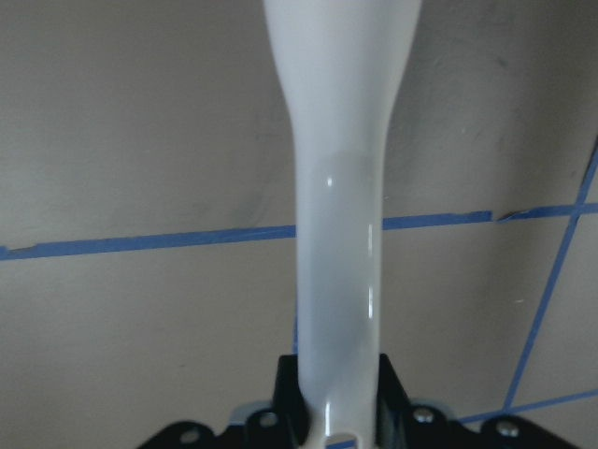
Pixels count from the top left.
Measure point <220, 274> to point <198, 148>, straight line. In cm, please.
Roughly 9.4 cm.
Point <545, 109> to point <265, 181>, how far, in cm?
Approximately 21.2 cm.
depth of point <441, 350>
In cm, please.
It's roughly 40.2 cm from the lens.
Report the depth value at point <545, 109>. In cm, please.
31.7 cm from the camera.
Point <220, 274> or point <340, 90>: which one is nearer the camera?
Point <340, 90> is in front.
Depth to point <265, 181>, please. In cm, please.
28.7 cm.
